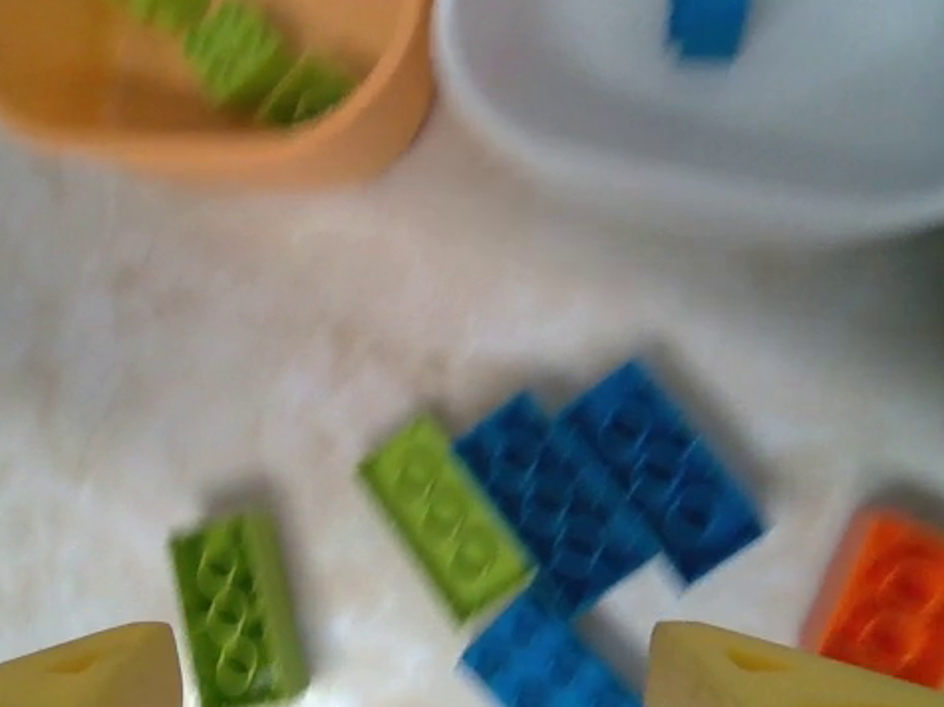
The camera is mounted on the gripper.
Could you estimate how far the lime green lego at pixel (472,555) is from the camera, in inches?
9.9 in
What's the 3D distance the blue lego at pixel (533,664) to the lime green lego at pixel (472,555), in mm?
38 mm
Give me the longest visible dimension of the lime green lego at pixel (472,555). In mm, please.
63 mm
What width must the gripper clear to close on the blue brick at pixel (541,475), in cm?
3.3 cm
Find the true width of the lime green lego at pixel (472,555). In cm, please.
2.9 cm
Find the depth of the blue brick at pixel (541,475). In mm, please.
242 mm
